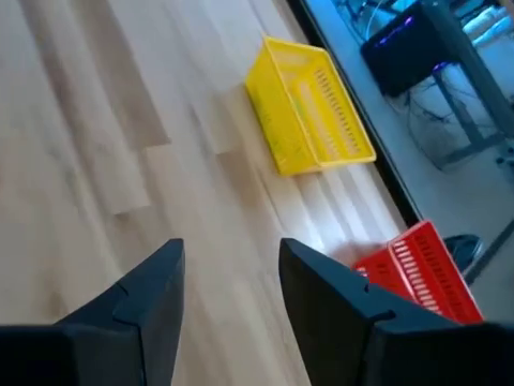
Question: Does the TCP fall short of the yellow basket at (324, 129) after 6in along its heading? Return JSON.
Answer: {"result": true}

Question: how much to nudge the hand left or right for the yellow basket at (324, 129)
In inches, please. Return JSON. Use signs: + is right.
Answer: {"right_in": 5.4}

